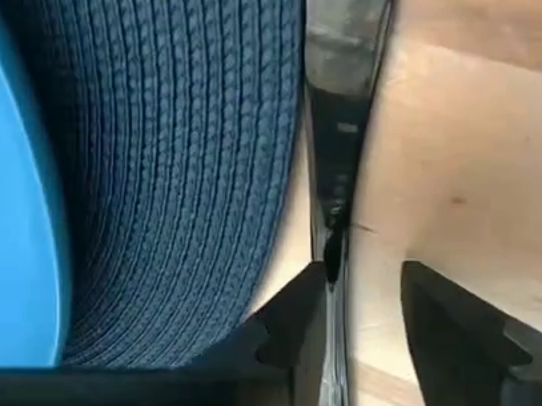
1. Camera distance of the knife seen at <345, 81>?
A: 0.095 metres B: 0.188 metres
A
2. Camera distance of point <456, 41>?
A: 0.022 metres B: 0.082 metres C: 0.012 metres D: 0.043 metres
B
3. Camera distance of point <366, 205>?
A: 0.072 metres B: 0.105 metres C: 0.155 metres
B
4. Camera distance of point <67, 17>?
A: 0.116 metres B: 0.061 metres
A
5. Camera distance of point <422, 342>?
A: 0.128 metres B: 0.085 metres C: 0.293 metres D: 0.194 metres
B
